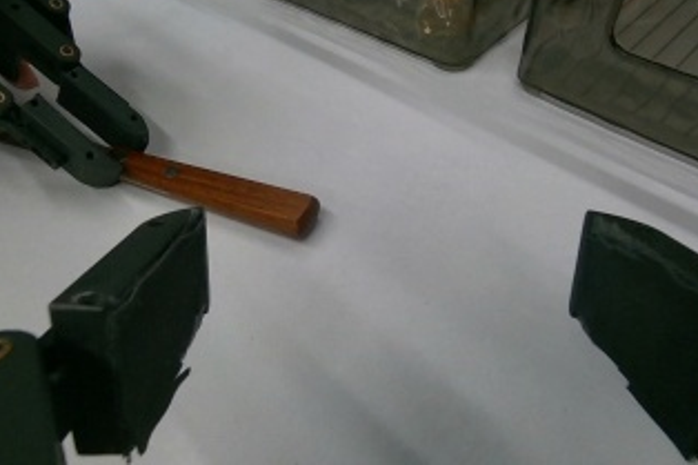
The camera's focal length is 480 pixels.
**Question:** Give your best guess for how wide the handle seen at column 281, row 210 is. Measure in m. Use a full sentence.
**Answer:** Width-wise, the handle seen at column 281, row 210 comes in at 0.015 m.

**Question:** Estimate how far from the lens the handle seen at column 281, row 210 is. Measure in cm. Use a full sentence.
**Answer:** Measured from the camera, the handle seen at column 281, row 210 is 17.0 cm away.

